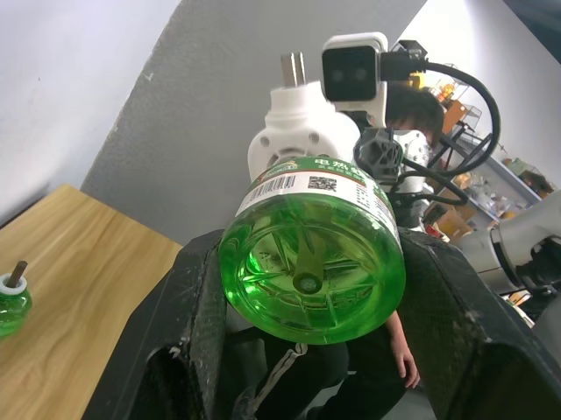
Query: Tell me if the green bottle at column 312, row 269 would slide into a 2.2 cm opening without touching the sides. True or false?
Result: false
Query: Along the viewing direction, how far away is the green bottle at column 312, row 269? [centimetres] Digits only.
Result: 8.9
